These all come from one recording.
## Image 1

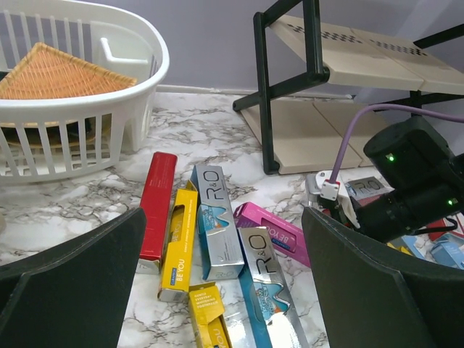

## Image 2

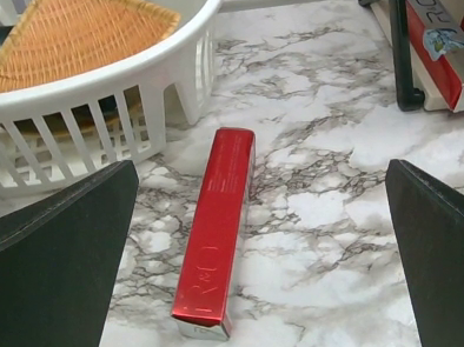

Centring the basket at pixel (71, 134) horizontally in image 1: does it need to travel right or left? Right.
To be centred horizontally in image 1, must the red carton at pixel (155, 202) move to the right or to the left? Right.
